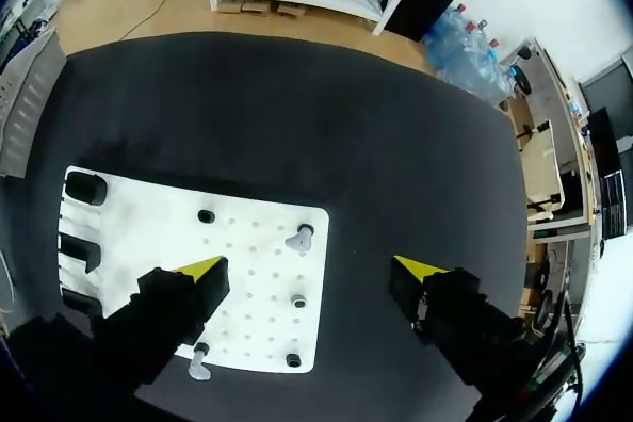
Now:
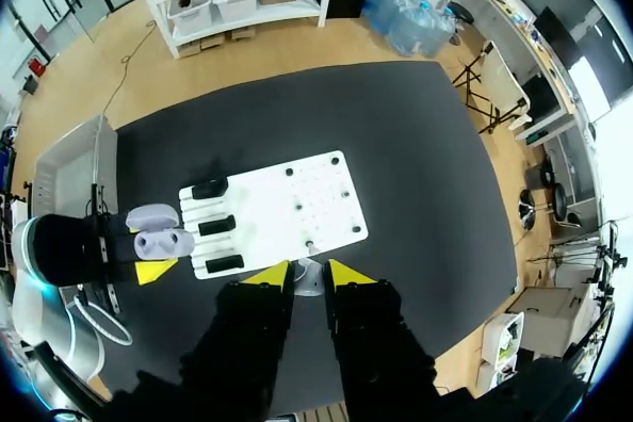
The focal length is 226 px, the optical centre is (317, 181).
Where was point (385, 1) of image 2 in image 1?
[452, 35]
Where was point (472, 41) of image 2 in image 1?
[519, 113]
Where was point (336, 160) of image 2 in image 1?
[307, 229]
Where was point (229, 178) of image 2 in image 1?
[116, 181]
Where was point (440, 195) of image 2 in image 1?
hidden
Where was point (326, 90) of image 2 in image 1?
[349, 85]
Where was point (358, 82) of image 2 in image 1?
[406, 96]
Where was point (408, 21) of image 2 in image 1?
[469, 65]
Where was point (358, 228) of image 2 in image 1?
[297, 359]
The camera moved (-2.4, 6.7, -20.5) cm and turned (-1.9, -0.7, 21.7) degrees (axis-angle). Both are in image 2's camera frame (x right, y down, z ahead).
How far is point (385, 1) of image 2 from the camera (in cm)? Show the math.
In image 1: (452, 35)
Lens distortion: too large to triangulate
Estimated depth ~ 123.8 cm
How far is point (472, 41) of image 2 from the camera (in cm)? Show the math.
In image 1: (519, 113)
Lens distortion: too large to triangulate
Estimated depth ~ 175.4 cm
